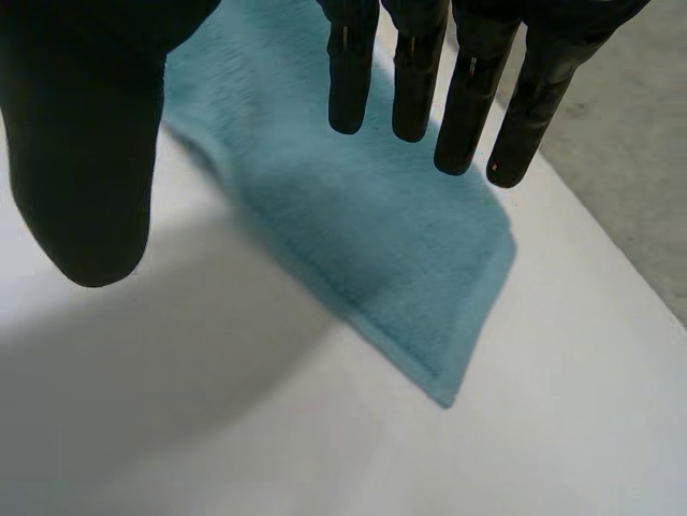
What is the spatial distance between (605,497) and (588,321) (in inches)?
6.67

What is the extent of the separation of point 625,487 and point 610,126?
1.495ft

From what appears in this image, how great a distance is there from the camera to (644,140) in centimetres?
53.8

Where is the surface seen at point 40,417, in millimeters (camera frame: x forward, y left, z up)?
(128, 91, -50)

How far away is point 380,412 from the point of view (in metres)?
0.20

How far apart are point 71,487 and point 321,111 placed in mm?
213

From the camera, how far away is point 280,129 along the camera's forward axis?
0.783ft

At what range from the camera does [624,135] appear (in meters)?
0.55

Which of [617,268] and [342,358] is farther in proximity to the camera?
[617,268]

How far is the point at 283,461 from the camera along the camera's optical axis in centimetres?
16.2

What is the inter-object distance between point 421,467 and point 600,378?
23.3cm

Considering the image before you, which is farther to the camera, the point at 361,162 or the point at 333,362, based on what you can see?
the point at 361,162

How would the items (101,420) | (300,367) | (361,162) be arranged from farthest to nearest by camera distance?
(361,162) > (300,367) > (101,420)

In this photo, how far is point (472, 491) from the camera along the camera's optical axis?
0.680 feet

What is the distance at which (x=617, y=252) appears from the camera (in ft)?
1.90

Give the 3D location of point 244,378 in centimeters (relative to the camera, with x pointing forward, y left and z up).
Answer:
(16.9, 3.8, -5.0)

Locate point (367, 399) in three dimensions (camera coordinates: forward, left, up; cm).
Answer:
(19.9, -1.3, -6.8)

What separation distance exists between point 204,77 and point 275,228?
87 mm

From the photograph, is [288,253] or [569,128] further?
[569,128]

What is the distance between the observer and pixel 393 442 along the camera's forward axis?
19.5 cm

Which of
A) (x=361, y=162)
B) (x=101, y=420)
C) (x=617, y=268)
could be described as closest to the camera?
(x=101, y=420)

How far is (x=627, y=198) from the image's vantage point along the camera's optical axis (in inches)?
22.39

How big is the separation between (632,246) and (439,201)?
0.45 m
